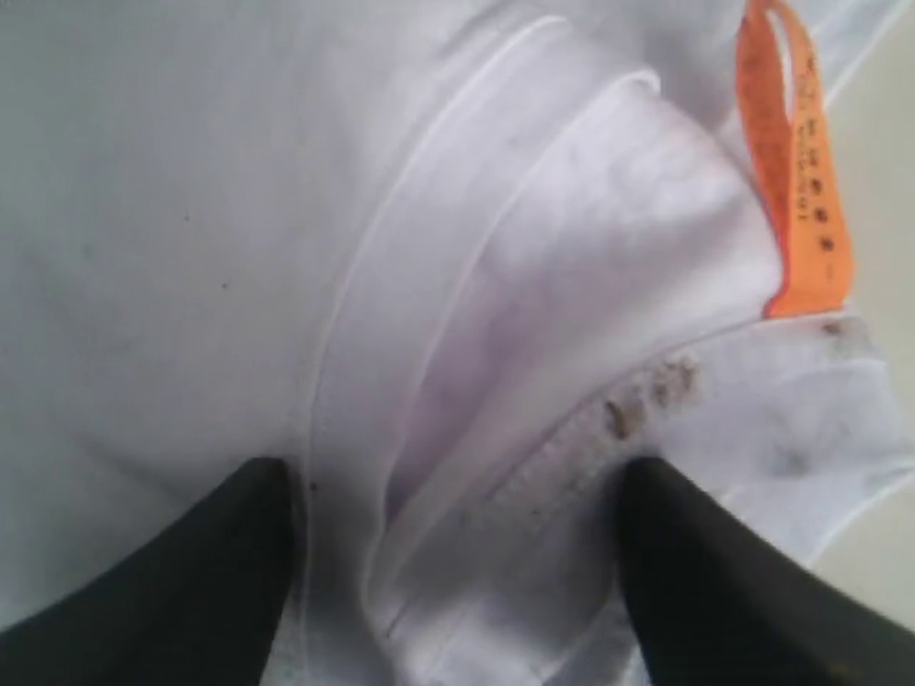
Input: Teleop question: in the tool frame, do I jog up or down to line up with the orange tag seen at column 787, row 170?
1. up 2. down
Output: 1
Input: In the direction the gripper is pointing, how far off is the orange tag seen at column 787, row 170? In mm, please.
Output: 12 mm
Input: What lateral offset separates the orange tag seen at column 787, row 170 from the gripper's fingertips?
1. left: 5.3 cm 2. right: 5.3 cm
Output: 2
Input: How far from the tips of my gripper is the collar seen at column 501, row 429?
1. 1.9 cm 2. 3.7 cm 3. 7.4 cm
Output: 1
